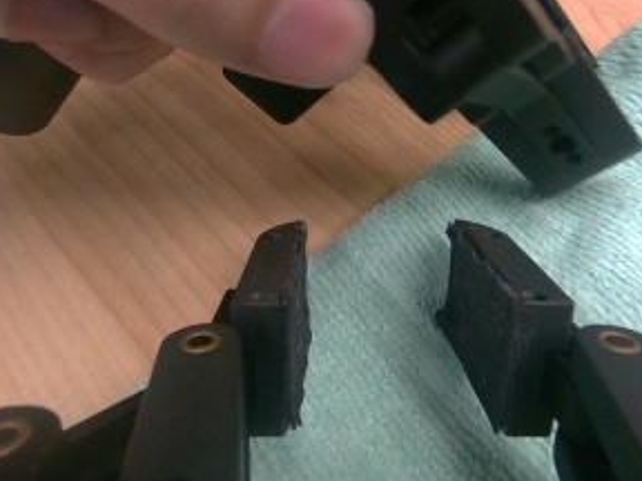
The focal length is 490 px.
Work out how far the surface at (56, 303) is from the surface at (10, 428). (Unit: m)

0.072 m

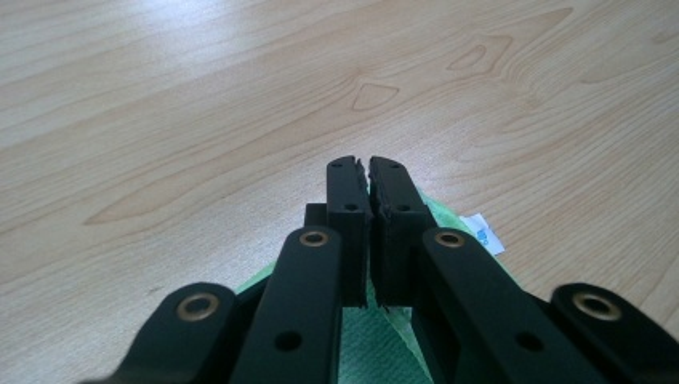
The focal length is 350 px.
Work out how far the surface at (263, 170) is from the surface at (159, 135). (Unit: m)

0.049 m

